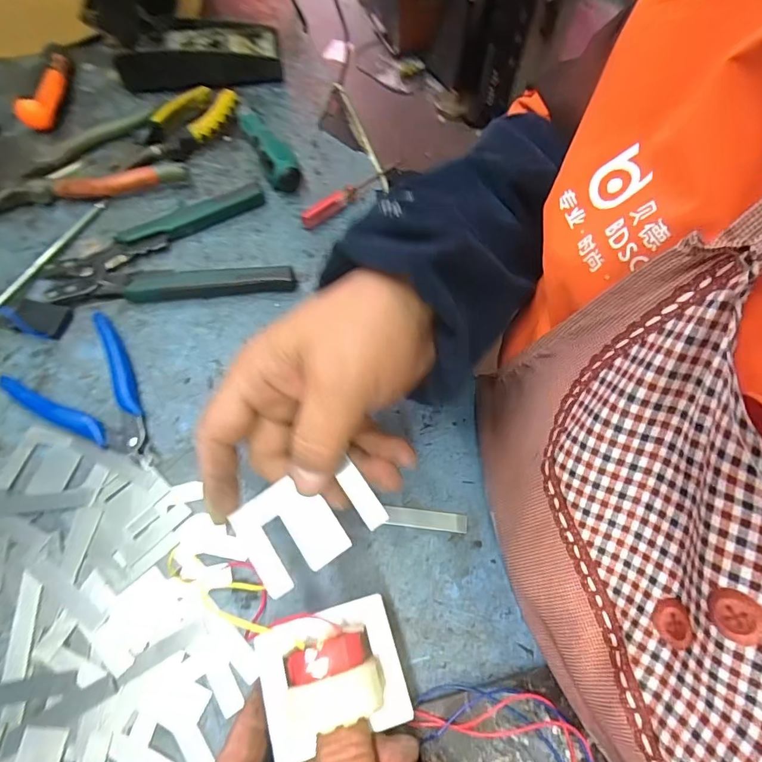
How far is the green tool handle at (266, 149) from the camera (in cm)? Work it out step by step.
Edges: (245, 106), (291, 194)
True size: about 9.1 cm
Apparent size = sqrt((291 - 245)^2 + (194 - 106)^2) = 99 px
Focal length: about 480 px
Distance = focal length * true size / apparent size = 480 * 9.1 / 99 = 44.1 cm
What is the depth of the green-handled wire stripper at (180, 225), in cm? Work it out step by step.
Edges: (45, 294), (295, 274)
True size: about 20.3 cm
Apparent size = sqrt((295 - 45)^2 + (294 - 274)^2) = 251 px
Distance = focal length * true size / apparent size = 480 * 20.3 / 251 = 38.8 cm
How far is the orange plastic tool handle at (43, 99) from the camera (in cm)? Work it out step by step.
Edges: (71, 62), (22, 124)
True size: about 7.5 cm
Apparent size = sqrt((71 - 22)^2 + (124 - 62)^2) = 79 px
Distance = focal length * true size / apparent size = 480 * 7.5 / 79 = 45.6 cm
